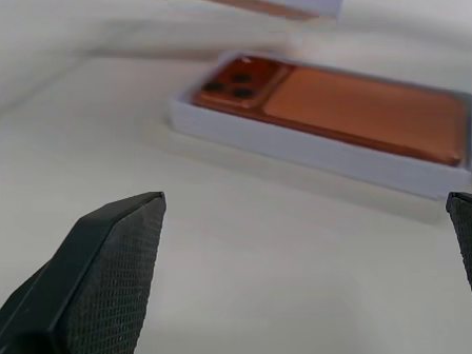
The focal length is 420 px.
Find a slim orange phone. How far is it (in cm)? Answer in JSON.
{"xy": [300, 91], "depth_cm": 25.9}
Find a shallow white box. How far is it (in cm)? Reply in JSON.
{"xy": [410, 175], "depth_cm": 21.3}
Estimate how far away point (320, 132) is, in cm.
22.7
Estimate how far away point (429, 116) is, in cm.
24.2
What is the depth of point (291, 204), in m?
0.203
